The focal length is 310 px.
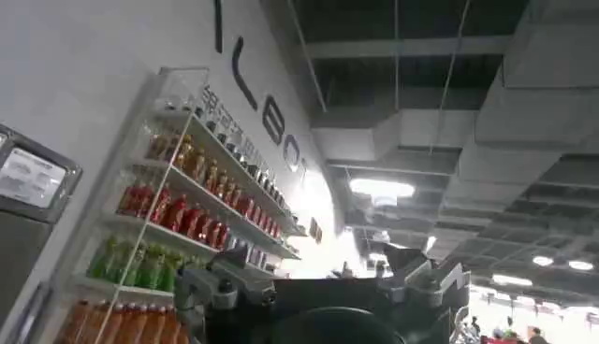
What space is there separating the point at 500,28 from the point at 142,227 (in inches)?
149.51

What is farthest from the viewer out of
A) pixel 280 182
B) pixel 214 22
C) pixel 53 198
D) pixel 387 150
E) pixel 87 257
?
pixel 387 150

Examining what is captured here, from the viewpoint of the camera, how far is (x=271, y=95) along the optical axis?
3488 millimetres

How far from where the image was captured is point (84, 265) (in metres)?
1.488

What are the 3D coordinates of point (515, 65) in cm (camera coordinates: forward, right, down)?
(306.2, 217.2, -112.4)

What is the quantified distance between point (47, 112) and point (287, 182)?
310.2 centimetres

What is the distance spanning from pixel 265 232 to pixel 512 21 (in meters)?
3.348

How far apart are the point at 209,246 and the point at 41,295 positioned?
89.0 cm

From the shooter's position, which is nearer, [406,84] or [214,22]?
[214,22]

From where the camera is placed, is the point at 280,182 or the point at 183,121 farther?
the point at 280,182

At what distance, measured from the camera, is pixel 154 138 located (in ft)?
5.838

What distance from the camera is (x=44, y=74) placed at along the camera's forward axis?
1.296 m

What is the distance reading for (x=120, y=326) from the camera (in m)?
1.466

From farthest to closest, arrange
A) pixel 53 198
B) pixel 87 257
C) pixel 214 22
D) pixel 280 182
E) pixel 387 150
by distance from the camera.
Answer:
pixel 387 150, pixel 280 182, pixel 214 22, pixel 87 257, pixel 53 198

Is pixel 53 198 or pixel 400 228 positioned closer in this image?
pixel 53 198

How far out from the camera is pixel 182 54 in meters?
2.071

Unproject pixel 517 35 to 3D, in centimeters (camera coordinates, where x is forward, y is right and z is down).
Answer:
(307.4, 220.0, -144.4)

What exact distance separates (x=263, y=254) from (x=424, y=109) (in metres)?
3.183

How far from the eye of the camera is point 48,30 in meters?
1.297

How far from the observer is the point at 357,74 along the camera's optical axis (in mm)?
4804

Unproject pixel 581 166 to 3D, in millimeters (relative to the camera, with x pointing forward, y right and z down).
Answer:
(4540, 4220, -146)

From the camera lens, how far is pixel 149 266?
160.8 centimetres

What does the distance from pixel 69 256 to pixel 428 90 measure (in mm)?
4775
